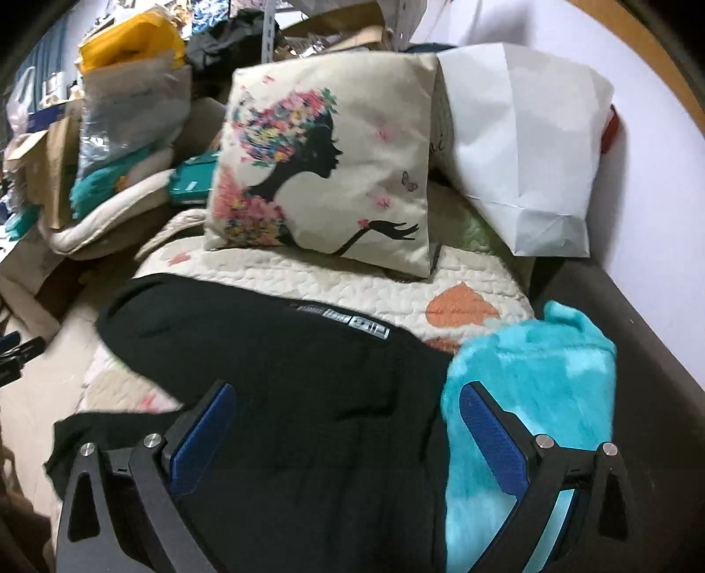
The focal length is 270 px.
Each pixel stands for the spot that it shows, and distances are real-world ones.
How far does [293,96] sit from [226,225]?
233 mm

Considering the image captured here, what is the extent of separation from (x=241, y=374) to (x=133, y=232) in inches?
18.23

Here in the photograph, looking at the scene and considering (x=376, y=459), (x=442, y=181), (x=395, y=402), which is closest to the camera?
(x=376, y=459)

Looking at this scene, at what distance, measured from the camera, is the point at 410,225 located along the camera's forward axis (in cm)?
35.9

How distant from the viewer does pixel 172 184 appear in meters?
0.45

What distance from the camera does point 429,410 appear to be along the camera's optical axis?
248 millimetres

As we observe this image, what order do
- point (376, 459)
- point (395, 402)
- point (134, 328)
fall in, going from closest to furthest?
point (376, 459) < point (395, 402) < point (134, 328)

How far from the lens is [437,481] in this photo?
0.20 meters

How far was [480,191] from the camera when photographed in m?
0.37

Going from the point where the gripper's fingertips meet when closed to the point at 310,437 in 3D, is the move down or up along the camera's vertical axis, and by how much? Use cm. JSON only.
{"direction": "down", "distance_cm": 9.3}

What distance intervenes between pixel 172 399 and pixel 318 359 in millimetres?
187

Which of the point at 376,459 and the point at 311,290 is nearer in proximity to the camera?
the point at 376,459

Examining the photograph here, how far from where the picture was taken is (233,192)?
364mm

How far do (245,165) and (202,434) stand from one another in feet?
1.26

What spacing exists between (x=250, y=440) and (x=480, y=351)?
24.3cm

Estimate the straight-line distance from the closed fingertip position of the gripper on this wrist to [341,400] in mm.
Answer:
147

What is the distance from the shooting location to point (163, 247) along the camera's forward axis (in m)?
0.45

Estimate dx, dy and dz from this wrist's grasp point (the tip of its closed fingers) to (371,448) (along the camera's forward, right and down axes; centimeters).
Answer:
(10.2, 2.1, 10.2)

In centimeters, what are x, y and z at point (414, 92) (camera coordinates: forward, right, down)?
(30.9, 9.9, -31.7)

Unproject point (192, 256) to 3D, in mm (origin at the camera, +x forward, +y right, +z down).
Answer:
(419, -277, -82)

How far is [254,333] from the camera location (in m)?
0.31

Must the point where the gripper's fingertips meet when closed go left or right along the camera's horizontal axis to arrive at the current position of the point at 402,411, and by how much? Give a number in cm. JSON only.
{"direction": "right", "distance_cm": 5.2}

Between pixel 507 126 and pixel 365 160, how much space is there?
21.7 centimetres

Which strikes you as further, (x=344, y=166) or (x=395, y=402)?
(x=344, y=166)

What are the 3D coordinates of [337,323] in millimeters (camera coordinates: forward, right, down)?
(316, -13, 24)

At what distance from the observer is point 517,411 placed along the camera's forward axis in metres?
0.18

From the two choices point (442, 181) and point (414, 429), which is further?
point (442, 181)
